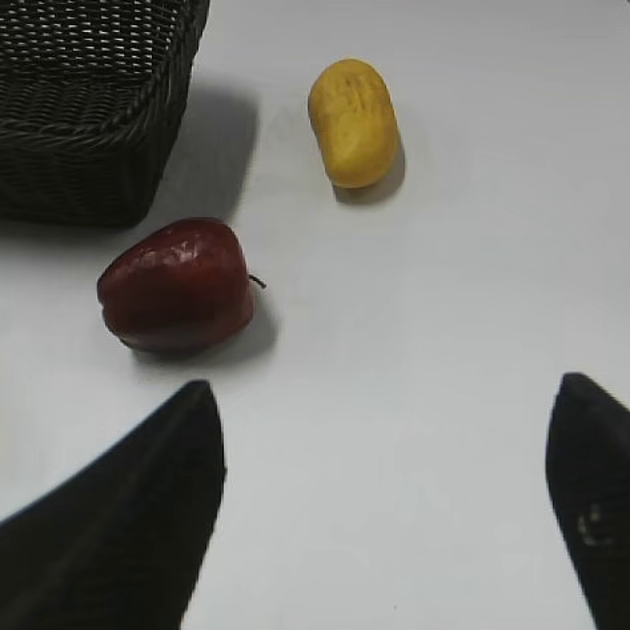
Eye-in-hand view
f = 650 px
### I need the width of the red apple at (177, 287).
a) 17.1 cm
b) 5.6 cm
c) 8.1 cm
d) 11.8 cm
c)

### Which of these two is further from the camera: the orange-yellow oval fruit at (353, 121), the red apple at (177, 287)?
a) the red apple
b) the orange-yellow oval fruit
b)

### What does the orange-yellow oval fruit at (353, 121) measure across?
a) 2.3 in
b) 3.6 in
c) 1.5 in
a)

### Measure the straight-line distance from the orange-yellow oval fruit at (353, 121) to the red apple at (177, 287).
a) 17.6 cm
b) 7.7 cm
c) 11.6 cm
a)

